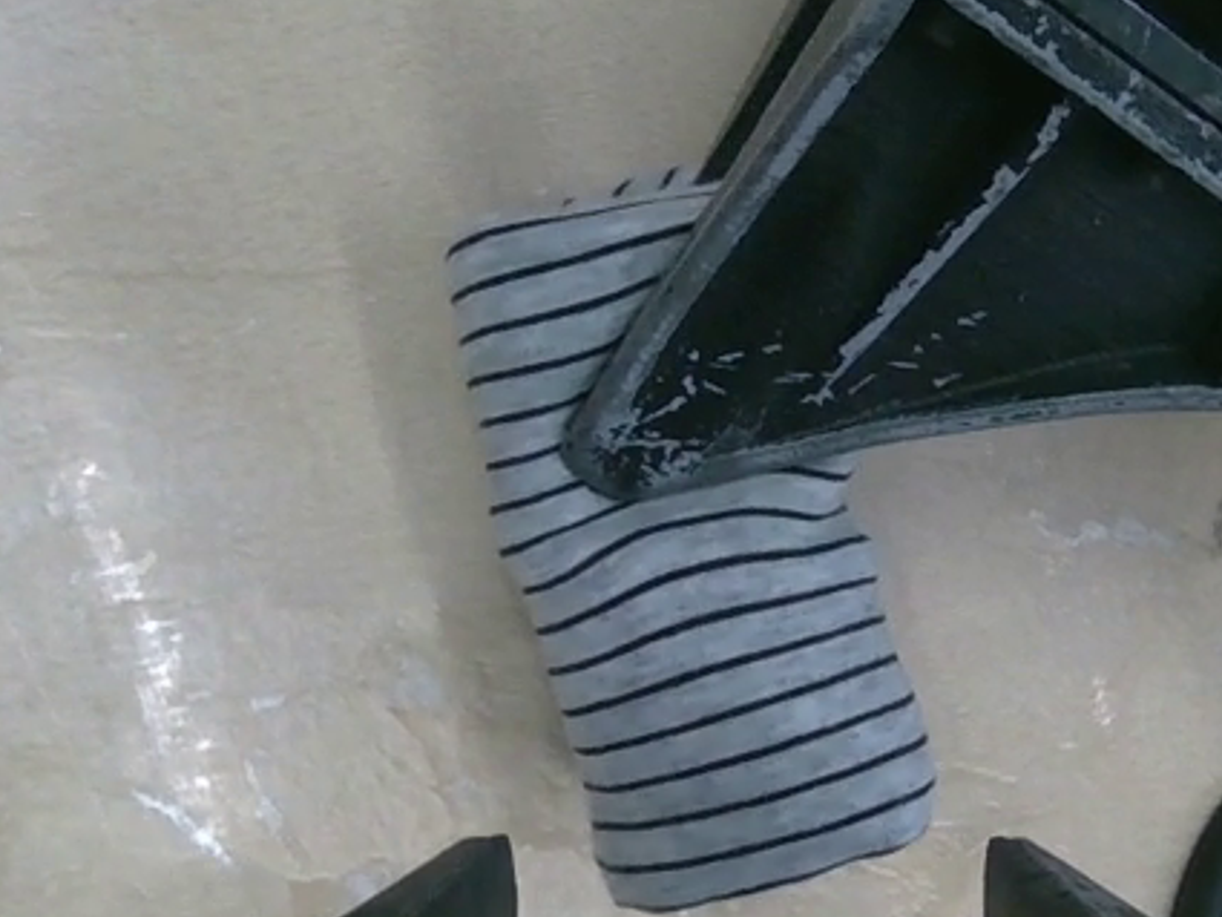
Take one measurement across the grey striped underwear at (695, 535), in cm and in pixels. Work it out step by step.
Actual span ≈ 4.8 cm
Edges: (519, 588), (847, 491)
Span in the image = sqrt((847 - 519)^2 + (588 - 491)^2) = 342 px
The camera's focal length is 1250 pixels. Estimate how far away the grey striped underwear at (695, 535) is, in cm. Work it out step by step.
Depth = focal length * actual span / span in the image = 1250 * 4.8 / 342 = 17.5 cm
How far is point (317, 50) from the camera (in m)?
0.188
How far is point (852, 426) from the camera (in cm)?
16.2
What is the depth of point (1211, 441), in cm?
23.4
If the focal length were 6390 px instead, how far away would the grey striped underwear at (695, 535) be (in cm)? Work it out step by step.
Depth = focal length * actual span / span in the image = 6390 * 4.8 / 342 = 89.7 cm
